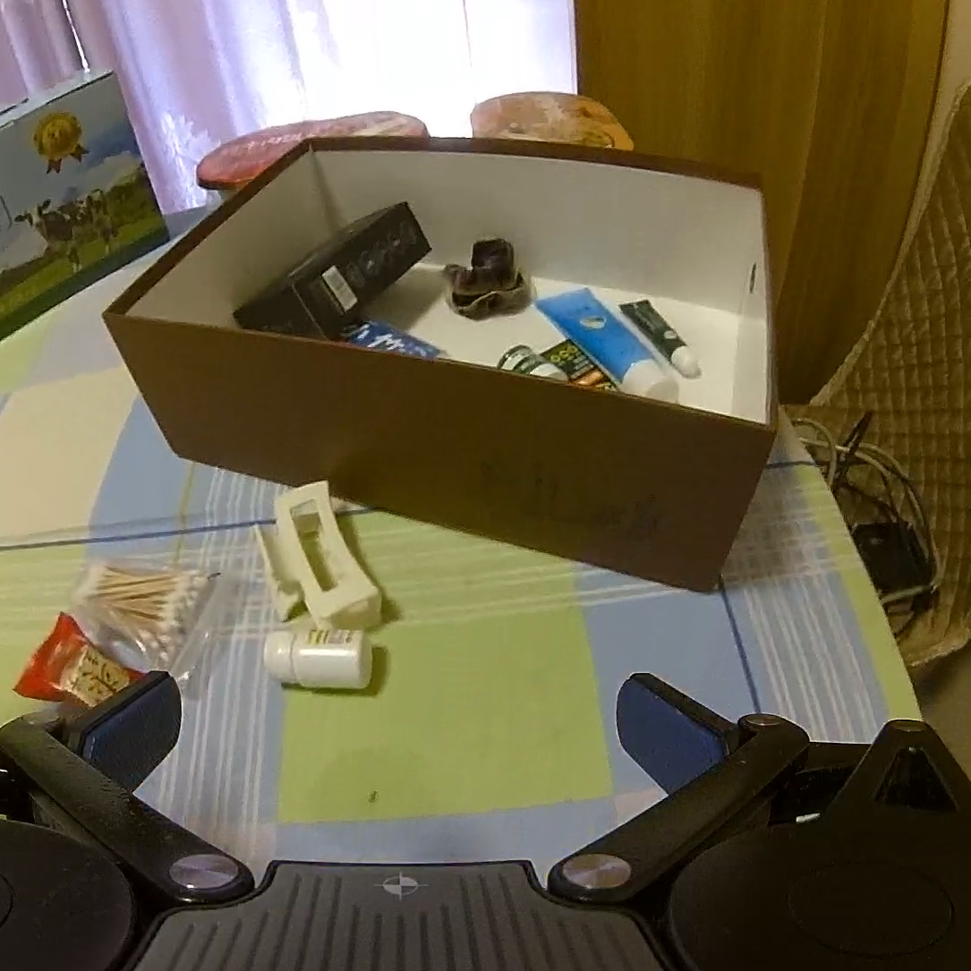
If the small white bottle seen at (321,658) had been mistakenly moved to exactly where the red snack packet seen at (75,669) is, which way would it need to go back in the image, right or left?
Right.

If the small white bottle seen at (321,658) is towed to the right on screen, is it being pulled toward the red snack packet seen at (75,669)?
No.

